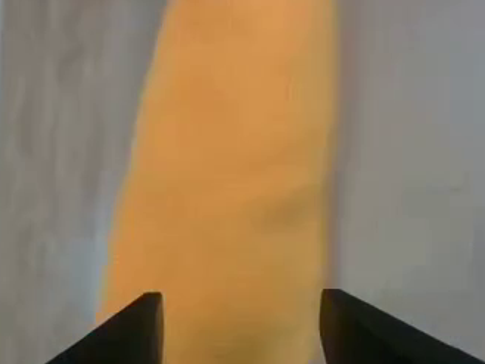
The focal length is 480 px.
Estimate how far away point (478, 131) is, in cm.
15.9
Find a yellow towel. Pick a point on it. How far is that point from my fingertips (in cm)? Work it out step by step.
Where the fingertips would meet: at (238, 312), depth ≈ 11.0 cm
Yellow towel: at (221, 214), depth ≈ 16.2 cm
Forward = object depth - fingertip depth = 16.2 - 11.0 = 5.2 cm
Right of the fingertips ≈ -0.1 cm
Down from the fingertips ≈ -2.4 cm
Straight-line distance = √(forward² + right² + down²) = √(5.2² + (-0.1)² + (-2.4)²) = 5.7 cm
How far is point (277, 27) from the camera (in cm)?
16.5
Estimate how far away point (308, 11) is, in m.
0.17
